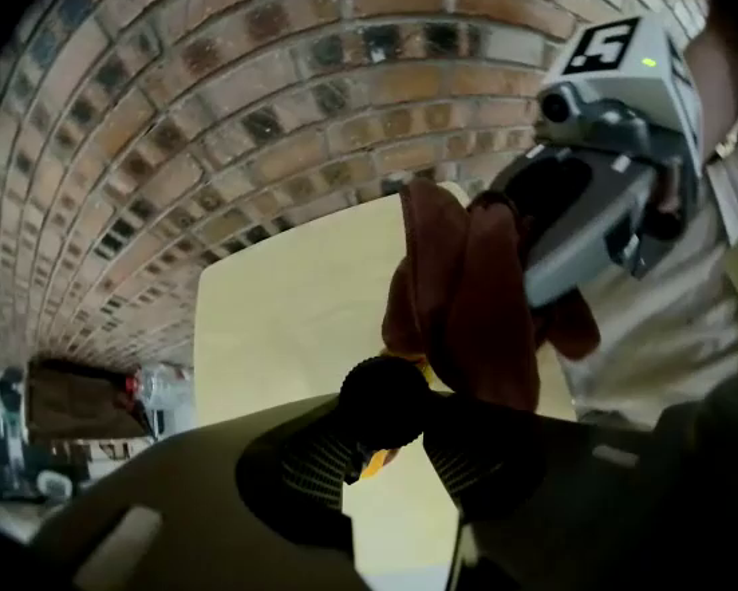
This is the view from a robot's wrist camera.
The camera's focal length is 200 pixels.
(1) Quick sanity check: point (267, 217) more than 69 cm out from the camera?
Solution: No.
(2) Distance from camera to point (358, 197): does it exceed 50 cm?
Solution: No.
(3) How far off is point (287, 173) from whoever took this picture in centimetres?
Solution: 29.2 cm.
(4) What's the length of the vector from point (439, 290) to point (358, 197) in centimetres?
Solution: 35.5 cm.
(5) What is the distance between point (316, 255) and point (287, 173), measured point to point in centimetres?
Solution: 14.7 cm.
